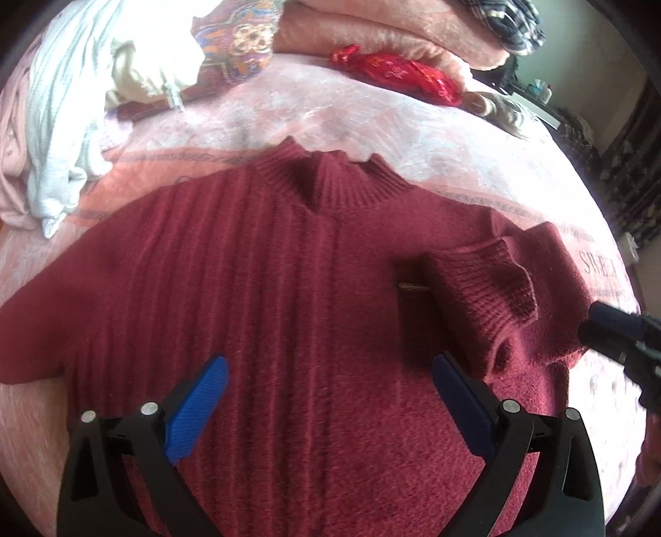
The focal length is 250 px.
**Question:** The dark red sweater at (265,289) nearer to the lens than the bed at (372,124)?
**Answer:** yep

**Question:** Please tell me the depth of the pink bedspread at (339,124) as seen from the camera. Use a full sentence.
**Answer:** In camera coordinates, the pink bedspread at (339,124) has a depth of 0.308 metres.

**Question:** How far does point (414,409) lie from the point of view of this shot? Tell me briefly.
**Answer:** The distance between the lens and point (414,409) is 0.154 metres.

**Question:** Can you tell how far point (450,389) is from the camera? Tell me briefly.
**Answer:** The picture puts point (450,389) at a depth of 0.089 metres.

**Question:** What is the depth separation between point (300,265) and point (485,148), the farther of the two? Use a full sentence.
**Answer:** The camera's distance to point (485,148) is greater than its distance to point (300,265) by 0.138 metres.

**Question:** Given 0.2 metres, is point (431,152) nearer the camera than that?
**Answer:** nope

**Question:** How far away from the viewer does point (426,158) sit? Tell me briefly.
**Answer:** The camera is separated from point (426,158) by 0.291 metres.

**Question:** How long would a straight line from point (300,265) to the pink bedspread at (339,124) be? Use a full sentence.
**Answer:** The straight-line distance between point (300,265) and the pink bedspread at (339,124) is 0.240 metres.

